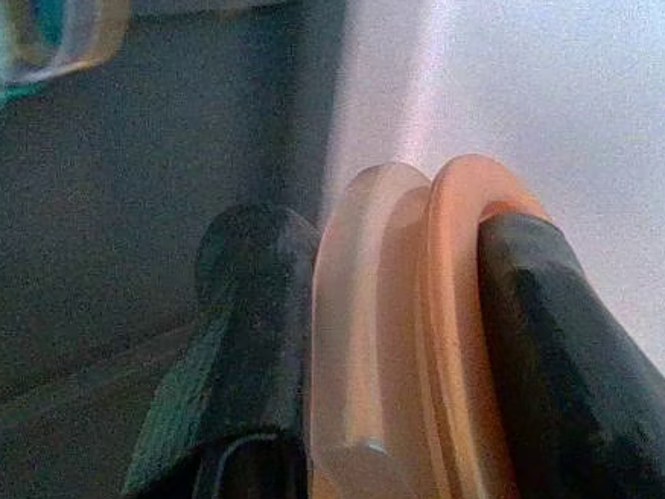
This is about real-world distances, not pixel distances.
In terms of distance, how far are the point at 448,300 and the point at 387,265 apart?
0.040 feet

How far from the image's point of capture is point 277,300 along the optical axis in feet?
0.228

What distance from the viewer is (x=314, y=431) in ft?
0.228

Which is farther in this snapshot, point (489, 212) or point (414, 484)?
point (489, 212)

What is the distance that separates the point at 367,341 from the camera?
0.073 metres

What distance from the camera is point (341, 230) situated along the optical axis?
0.089 m

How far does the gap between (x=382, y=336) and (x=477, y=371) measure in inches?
0.46

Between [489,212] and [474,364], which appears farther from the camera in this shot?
[489,212]

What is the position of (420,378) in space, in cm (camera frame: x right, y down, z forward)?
(1.0, 1.5, 7.1)

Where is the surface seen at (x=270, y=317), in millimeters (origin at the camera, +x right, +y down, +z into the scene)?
(-7, 7, 67)

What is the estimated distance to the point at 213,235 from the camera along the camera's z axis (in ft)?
0.285

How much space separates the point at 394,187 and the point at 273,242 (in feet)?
0.084

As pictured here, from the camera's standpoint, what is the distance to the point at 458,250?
8.0 cm

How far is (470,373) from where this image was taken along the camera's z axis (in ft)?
0.223

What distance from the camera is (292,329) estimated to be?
0.067 metres

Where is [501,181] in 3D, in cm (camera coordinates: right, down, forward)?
(3.0, -1.2, 10.7)

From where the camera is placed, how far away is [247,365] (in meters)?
0.061

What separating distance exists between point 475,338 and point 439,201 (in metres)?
0.023

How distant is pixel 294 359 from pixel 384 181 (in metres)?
0.042

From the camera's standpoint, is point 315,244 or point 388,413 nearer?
point 388,413

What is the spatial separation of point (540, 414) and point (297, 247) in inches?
1.43
